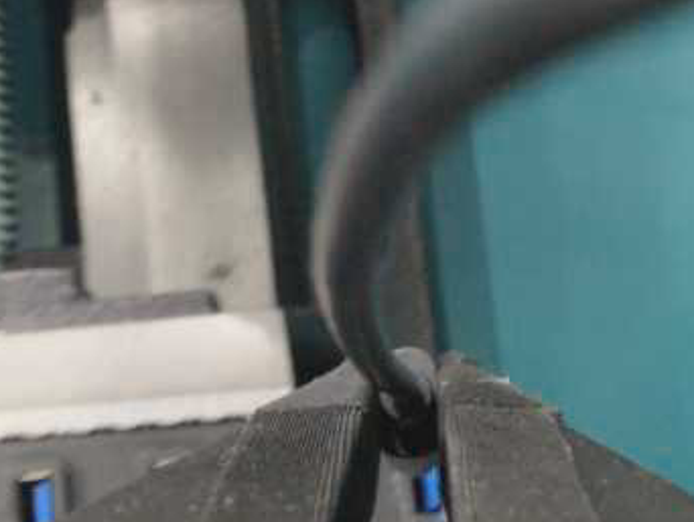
depth to the point at (74, 378)	21.6cm
depth to the point at (163, 128)	25.4cm
depth to the point at (672, 261)	28.4cm
